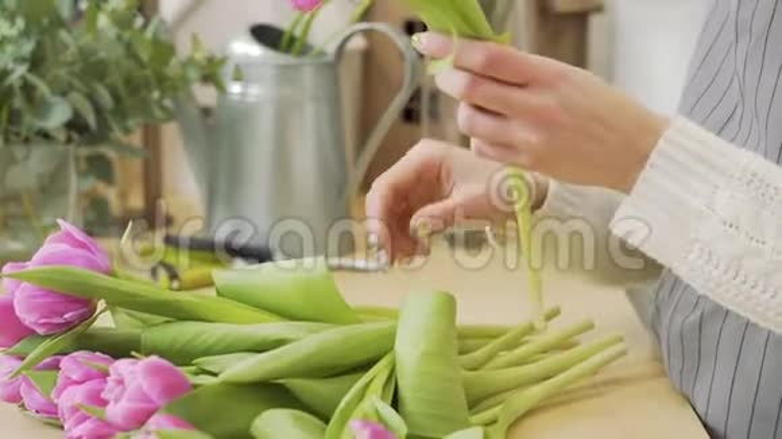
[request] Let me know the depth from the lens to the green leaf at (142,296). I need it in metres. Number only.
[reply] 1.22
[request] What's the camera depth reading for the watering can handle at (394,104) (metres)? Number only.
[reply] 1.65
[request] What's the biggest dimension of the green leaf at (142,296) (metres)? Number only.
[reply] 0.19
